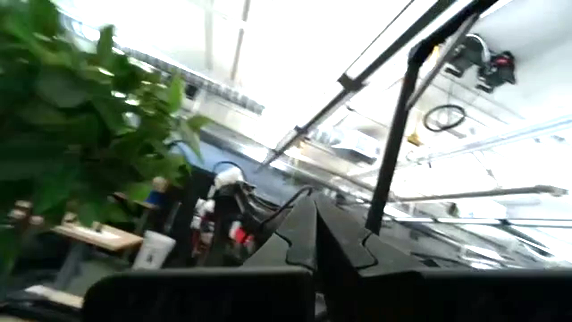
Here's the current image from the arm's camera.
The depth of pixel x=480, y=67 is 2.54m.
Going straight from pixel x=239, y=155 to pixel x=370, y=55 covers 3.04m.
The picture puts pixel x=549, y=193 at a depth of 3.64m.
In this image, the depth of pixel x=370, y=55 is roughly 2.06m.
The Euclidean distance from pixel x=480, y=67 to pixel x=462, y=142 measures 1.25m.
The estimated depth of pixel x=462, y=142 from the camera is 3.54m.
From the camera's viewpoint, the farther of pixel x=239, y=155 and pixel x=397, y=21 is pixel x=239, y=155.
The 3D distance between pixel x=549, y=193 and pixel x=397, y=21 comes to 3.46m.
